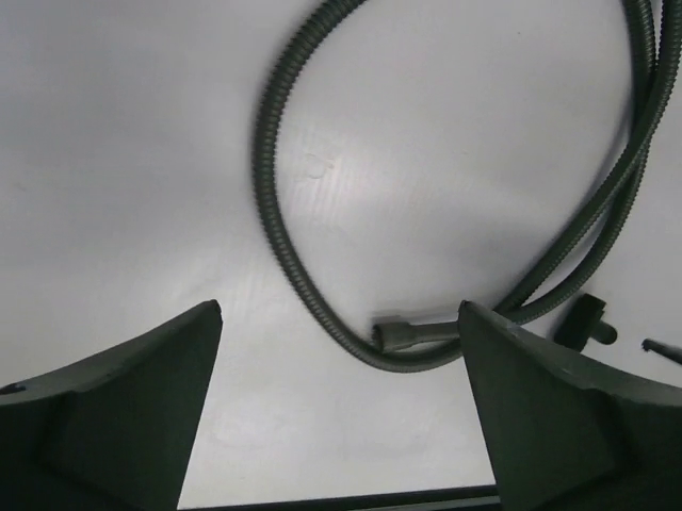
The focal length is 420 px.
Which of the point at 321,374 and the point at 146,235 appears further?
the point at 321,374

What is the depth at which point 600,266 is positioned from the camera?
376mm

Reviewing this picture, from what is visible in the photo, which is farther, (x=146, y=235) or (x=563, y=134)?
(x=563, y=134)

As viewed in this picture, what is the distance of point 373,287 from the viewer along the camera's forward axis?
297 mm

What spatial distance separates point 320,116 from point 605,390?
21.3cm

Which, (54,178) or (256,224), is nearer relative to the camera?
(54,178)

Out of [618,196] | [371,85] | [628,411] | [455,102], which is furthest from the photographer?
[618,196]

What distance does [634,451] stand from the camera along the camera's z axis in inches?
2.39

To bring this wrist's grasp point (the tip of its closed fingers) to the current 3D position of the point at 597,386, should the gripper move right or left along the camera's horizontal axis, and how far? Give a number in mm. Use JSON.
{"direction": "right", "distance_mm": 48}

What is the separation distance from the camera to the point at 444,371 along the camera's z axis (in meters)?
0.347

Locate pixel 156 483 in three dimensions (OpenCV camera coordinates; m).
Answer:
(-0.046, 0.054, 0.100)

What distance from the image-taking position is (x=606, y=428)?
0.067 meters

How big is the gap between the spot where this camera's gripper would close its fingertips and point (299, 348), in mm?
151

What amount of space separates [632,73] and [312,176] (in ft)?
0.878

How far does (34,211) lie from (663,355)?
1.903 feet

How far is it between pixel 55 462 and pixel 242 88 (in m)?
0.204

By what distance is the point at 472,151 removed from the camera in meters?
0.290

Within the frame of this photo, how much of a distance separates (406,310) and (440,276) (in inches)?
1.43

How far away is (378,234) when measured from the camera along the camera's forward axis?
0.285 meters

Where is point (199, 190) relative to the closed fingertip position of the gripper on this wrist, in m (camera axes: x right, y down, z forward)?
(-0.080, -0.058, 0.086)

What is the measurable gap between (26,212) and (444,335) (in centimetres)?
27.3

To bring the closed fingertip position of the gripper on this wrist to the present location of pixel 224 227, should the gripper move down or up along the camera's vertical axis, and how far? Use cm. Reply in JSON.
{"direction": "up", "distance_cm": 3.8}

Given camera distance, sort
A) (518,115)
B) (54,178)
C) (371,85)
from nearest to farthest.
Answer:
(54,178)
(371,85)
(518,115)

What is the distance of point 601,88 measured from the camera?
0.314 metres

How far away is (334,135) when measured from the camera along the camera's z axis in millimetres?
253

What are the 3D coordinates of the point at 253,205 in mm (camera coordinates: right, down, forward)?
(-54, -34, 249)

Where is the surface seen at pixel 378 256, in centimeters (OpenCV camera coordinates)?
(2.4, -0.4, 29.0)
